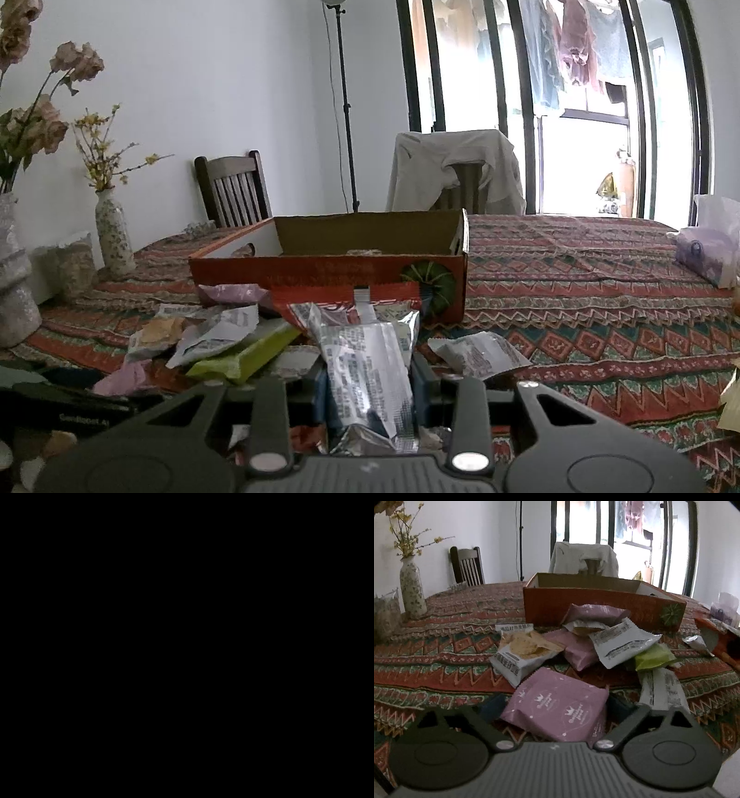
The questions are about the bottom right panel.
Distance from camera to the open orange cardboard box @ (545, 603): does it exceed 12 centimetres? Yes
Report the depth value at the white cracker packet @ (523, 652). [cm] 19.9 centimetres
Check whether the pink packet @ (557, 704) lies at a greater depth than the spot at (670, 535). No
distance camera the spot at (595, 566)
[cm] 117.2 centimetres
